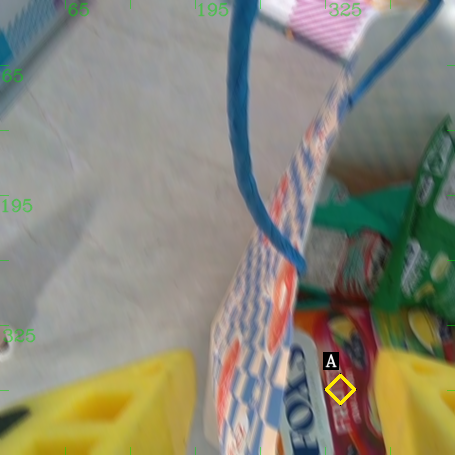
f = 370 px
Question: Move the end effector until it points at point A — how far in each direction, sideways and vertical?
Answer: Translate 39 millimeters right and 136 millimeters down.

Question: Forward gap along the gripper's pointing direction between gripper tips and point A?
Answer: I'd say 110 millimeters.

